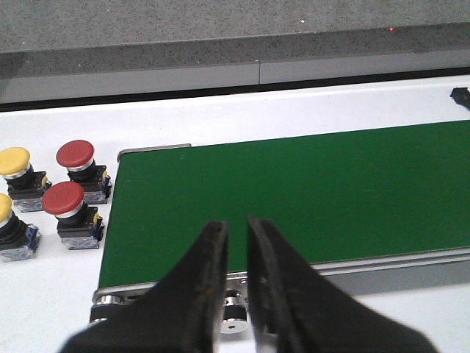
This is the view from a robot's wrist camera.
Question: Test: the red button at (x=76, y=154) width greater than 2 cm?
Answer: Yes

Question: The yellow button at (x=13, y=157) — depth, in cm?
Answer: 37.7 cm

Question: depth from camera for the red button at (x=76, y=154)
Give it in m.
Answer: 0.378 m

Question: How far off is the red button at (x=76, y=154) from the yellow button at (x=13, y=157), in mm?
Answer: 64 mm

